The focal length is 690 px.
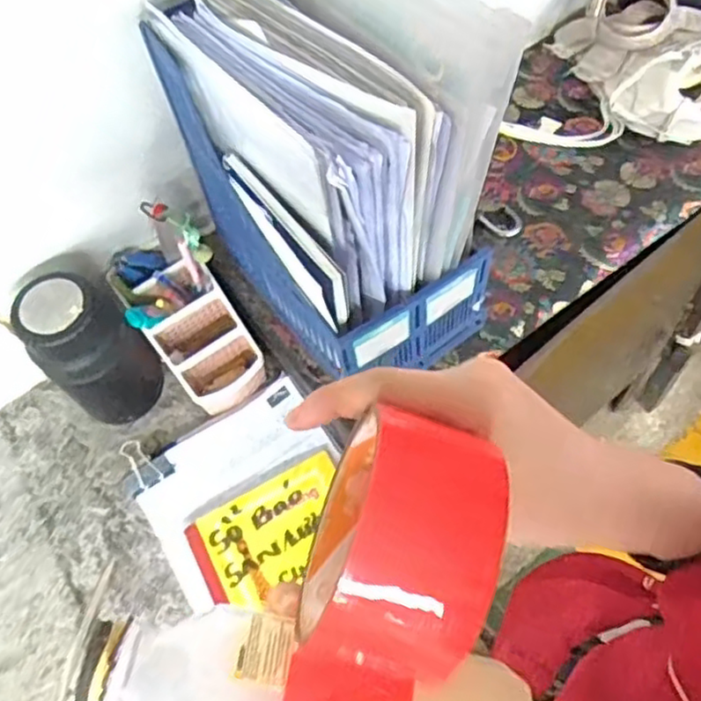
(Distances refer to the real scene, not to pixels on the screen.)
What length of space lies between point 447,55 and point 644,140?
0.469m

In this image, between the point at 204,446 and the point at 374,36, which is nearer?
the point at 374,36

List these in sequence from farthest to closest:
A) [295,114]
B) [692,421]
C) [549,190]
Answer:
[692,421] → [549,190] → [295,114]

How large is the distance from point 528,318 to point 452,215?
212 mm

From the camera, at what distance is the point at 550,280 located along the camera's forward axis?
76.1cm

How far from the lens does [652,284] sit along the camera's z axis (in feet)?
4.040

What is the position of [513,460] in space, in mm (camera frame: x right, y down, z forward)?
(63, 43, 269)

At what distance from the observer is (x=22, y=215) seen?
724 millimetres

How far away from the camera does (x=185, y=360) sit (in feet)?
2.534

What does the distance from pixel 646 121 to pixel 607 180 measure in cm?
8.0

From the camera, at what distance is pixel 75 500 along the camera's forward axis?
2.537 feet

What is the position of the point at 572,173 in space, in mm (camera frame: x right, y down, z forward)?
(270, -214, 834)

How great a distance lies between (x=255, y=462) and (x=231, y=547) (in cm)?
9.6

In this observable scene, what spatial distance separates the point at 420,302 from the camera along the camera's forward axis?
0.620 metres

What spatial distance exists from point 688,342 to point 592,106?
0.648m

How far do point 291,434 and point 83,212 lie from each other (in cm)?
32.6

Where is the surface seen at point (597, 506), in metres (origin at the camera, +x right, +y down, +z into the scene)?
(0.102, 0.065, 0.287)

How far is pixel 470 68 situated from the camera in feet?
1.547

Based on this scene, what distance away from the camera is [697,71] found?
79.8 cm

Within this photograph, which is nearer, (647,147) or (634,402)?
(647,147)

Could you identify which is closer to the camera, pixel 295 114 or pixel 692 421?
pixel 295 114

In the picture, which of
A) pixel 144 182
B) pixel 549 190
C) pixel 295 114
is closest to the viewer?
pixel 295 114

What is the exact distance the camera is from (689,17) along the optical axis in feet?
2.941
